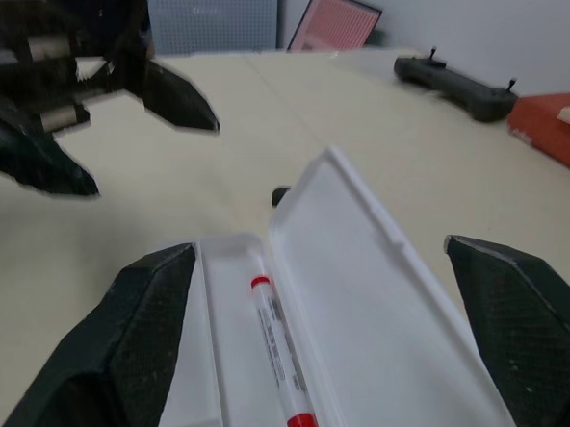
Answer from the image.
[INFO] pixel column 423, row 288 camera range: 155 millimetres.
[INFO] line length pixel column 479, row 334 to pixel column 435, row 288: 66 millimetres.
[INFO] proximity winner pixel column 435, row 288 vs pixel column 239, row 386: Pixel column 435, row 288.
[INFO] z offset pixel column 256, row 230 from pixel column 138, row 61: 103 millimetres.
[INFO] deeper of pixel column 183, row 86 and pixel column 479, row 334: Pixel column 183, row 86.
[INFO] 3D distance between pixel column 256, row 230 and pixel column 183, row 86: 133 millimetres.
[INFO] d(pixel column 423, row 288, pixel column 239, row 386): 112 millimetres.
